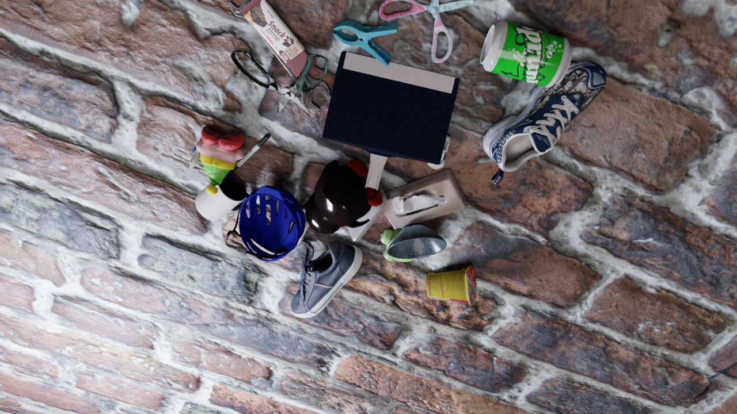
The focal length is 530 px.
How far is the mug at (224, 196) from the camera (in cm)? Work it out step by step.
Edges: (198, 212), (244, 182)
Real size: about 12.9 cm
Size in the image = sqrt((244 - 198)^2 + (212 - 182)^2) = 55 px
Distance from the camera = focal length * real size / size in the image = 530 * 12.9 / 55 = 124.3 cm
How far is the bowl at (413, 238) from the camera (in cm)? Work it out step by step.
Edges: (387, 251), (444, 240)
Real size: about 13.5 cm
Size in the image = sqrt((444 - 387)^2 + (251 - 240)^2) = 58 px
Distance from the camera = focal length * real size / size in the image = 530 * 13.5 / 58 = 123.4 cm
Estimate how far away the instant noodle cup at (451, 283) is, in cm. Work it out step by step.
Edges: (426, 285), (476, 285)
Real size: about 12.7 cm
Size in the image = 476 - 426 = 50 px
Distance from the camera = focal length * real size / size in the image = 530 * 12.7 / 50 = 134.6 cm
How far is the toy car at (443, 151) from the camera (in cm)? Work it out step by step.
Edges: (450, 137), (429, 166)
Real size: about 7.7 cm
Size in the image = sqrt((450 - 429)^2 + (166 - 137)^2) = 36 px
Distance from the camera = focal length * real size / size in the image = 530 * 7.7 / 36 = 113.4 cm
